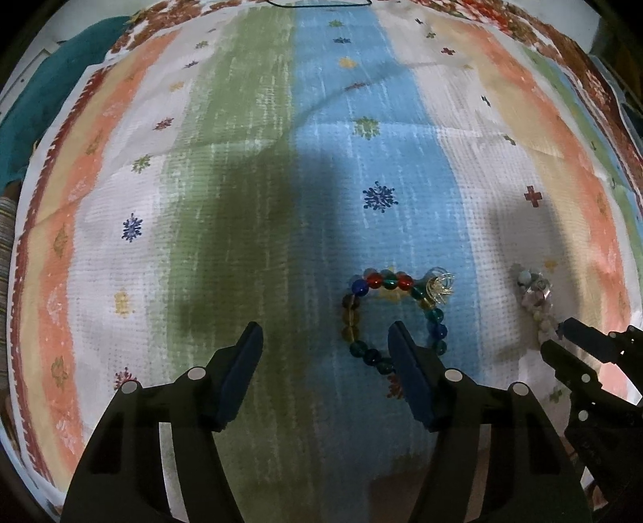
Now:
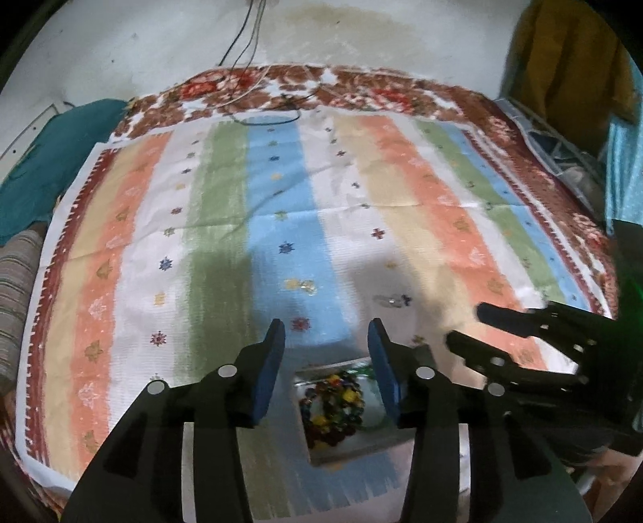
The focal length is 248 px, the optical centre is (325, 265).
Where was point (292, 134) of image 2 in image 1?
[365, 17]
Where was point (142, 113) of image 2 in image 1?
[146, 21]
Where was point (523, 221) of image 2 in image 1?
[634, 215]
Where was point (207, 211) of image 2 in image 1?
[216, 117]
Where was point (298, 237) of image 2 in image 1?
[403, 176]
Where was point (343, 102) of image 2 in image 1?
[426, 1]
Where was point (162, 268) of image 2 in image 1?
[126, 236]
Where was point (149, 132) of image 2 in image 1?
[152, 36]
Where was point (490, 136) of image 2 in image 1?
[588, 92]
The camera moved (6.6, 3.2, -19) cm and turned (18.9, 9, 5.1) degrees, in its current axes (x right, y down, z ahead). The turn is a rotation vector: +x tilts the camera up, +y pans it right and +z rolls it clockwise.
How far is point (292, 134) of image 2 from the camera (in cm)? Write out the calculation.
Same point in image 1: (365, 17)
Lens distortion: too large to triangulate
Depth by eye ≈ 52.4 cm
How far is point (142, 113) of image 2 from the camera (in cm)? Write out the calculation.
Same point in image 1: (146, 21)
Lens distortion: too large to triangulate
Depth by eye ≈ 53.8 cm
